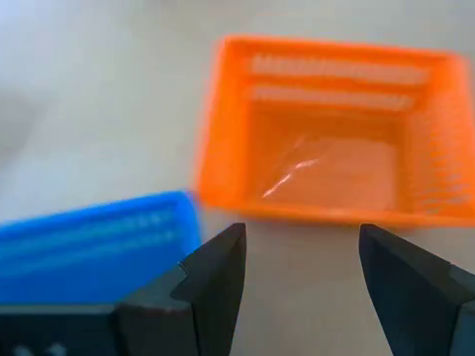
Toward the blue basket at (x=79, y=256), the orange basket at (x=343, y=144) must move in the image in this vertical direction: down.
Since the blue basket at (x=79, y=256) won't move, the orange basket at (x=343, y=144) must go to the left in the image to meet it.
